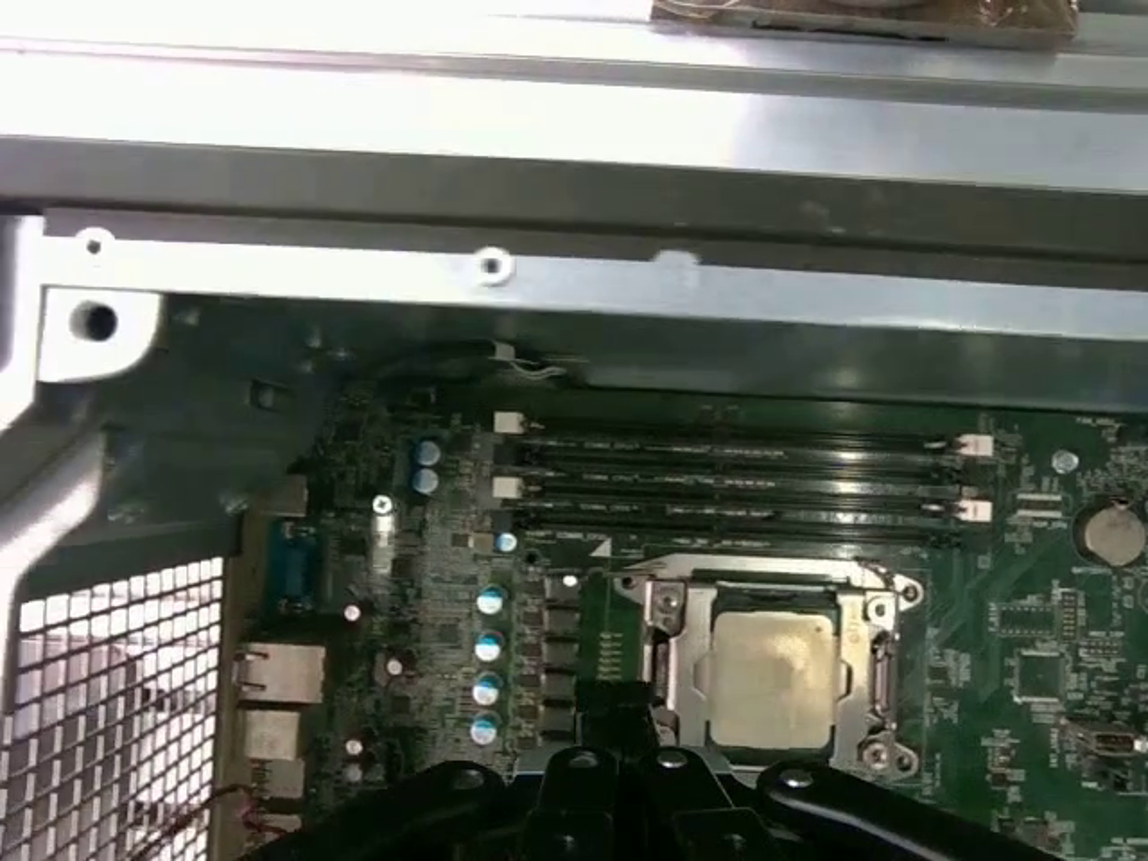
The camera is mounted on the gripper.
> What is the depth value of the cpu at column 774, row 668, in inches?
8.9 inches.
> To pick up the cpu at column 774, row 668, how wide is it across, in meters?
0.041 meters.
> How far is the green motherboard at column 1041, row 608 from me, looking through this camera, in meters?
0.236 meters.
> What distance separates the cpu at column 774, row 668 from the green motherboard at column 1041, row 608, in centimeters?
9.5 centimeters.
